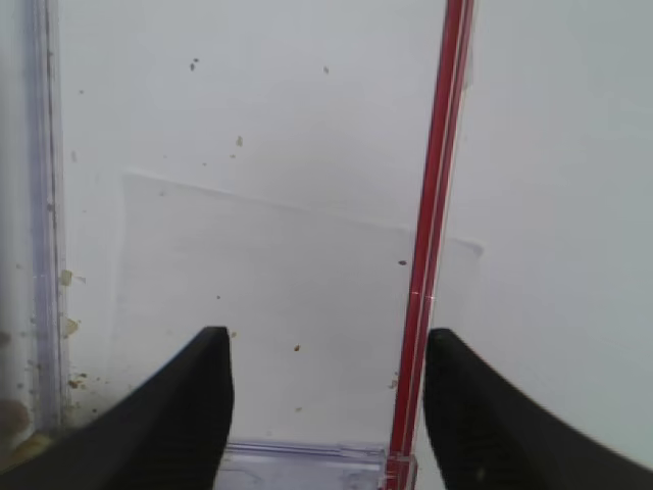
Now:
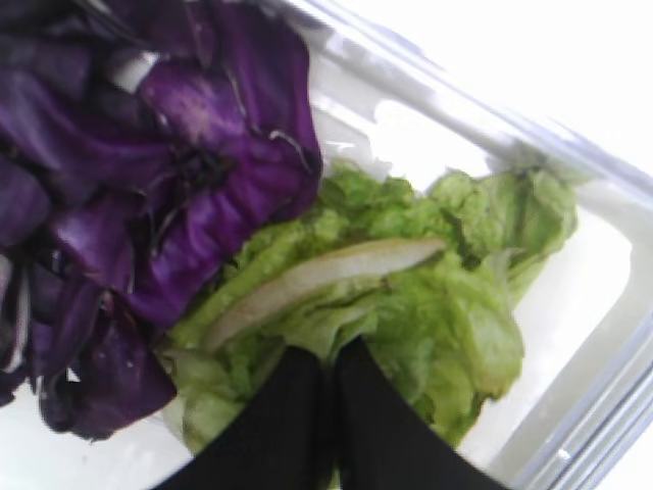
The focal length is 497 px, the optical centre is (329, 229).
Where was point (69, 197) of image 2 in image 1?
out of view
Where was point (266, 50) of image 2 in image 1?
out of view
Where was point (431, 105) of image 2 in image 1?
out of view
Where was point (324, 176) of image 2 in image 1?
out of view
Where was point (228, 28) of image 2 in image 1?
out of view
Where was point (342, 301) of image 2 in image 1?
out of view
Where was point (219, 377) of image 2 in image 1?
out of view
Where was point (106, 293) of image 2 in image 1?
out of view
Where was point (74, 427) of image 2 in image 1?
out of view
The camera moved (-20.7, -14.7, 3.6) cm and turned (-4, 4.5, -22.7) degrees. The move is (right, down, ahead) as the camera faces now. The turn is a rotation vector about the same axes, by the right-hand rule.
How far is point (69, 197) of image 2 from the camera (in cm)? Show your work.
In image 1: out of view, so can't triangulate
Depth by eye ≈ 11.8 cm
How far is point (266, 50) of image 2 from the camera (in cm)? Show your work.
In image 1: out of view, so can't triangulate
Depth by eye ≈ 11.5 cm
